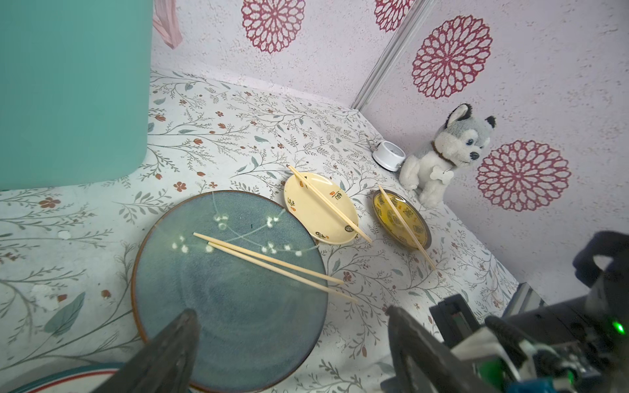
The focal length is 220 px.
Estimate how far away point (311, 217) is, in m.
0.365
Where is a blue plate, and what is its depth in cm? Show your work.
Position in the image: (260, 313)
Edge pixels: (158, 220), (305, 359)
Size in pixels = sqrt((305 - 158)^2 + (359 - 220)^2) = 202 px
Physical size: about 20.0 cm
Depth = focal length * physical size / size in pixels = 220 * 20.0 / 202 = 21.8 cm
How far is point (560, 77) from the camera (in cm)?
50.5
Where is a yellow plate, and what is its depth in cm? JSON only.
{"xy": [324, 224], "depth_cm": 36.7}
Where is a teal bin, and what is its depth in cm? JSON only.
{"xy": [75, 46], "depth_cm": 16.5}
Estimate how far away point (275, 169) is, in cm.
40.8
